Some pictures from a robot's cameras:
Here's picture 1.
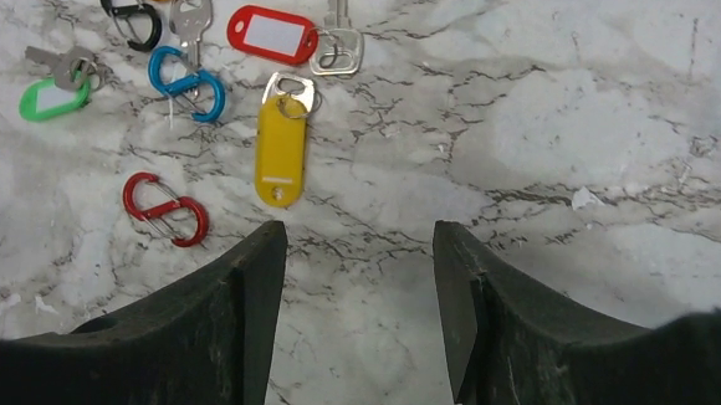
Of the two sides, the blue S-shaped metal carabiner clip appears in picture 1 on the left.
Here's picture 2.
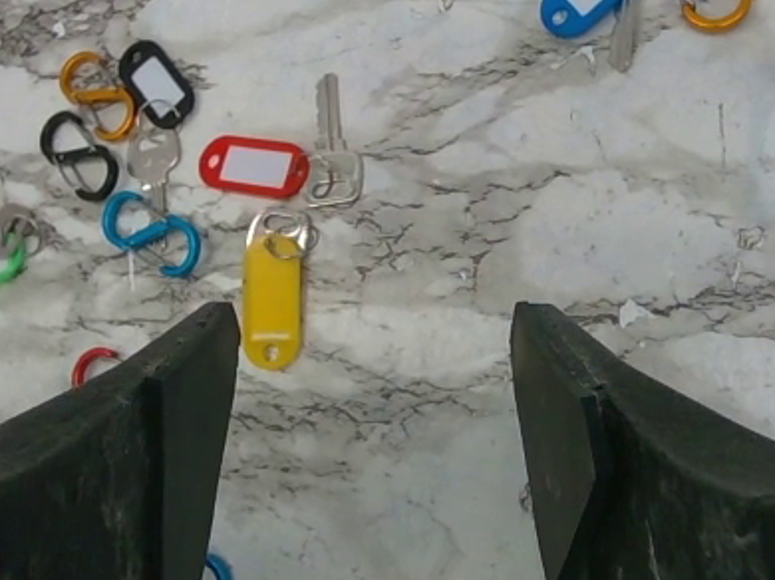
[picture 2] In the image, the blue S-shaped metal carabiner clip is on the left.
